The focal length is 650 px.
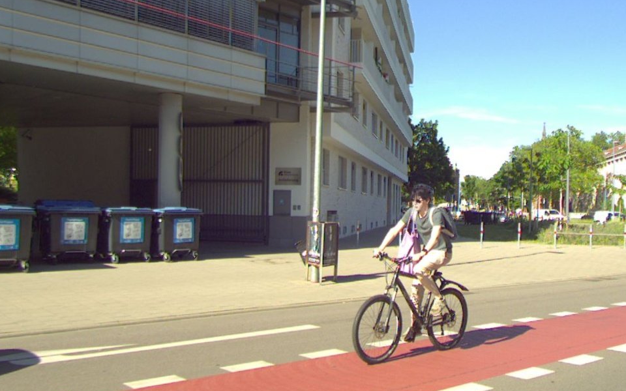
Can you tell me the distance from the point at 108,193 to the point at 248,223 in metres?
5.97

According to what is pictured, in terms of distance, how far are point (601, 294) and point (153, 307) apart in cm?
851

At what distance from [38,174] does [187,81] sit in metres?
11.9

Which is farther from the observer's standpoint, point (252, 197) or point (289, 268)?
point (252, 197)

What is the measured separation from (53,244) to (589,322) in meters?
11.3

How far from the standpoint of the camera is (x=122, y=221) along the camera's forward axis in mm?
15718

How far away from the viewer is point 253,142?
23.5 m

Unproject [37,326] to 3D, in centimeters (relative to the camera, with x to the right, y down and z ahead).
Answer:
(-356, 164, 845)

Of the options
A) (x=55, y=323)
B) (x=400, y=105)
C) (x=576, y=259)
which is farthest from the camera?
(x=400, y=105)

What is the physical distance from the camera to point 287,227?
23070mm

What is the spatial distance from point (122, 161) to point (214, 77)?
8830 mm

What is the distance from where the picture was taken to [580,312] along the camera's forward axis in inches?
393

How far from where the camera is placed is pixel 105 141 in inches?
1002

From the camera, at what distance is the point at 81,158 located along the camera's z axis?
25.8 meters

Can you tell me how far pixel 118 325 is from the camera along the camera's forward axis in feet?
28.7

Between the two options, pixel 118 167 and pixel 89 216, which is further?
pixel 118 167

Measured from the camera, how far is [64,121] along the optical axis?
82.7ft

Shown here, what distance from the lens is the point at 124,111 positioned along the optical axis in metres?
21.7

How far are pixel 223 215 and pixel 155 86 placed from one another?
25.2 feet

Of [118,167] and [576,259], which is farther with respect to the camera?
[118,167]

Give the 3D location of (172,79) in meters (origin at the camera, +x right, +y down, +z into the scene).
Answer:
(-3.65, -2.91, 17.07)

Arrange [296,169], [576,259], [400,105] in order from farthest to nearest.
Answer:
[400,105] → [296,169] → [576,259]

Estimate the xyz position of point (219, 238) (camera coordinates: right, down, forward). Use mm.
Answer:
(-3400, 1510, 23761)
